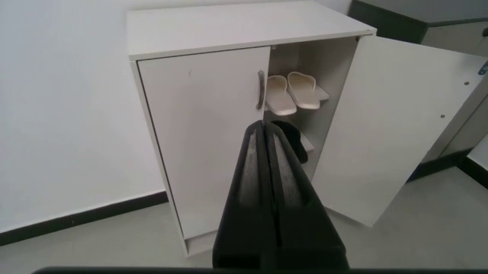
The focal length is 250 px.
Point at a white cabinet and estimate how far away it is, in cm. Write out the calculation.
Location: (228, 30)
Opposite edges: (151, 134), (479, 81)
Size in pixels = sqrt((479 - 151)^2 + (134 - 81)^2) = 332 px
Real size: about 75.5 cm
Distance from the camera = focal length * real size / size in pixels = 250 * 75.5 / 332 = 56.9 cm
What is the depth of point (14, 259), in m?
1.008
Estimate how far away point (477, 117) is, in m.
1.189
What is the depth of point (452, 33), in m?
0.719
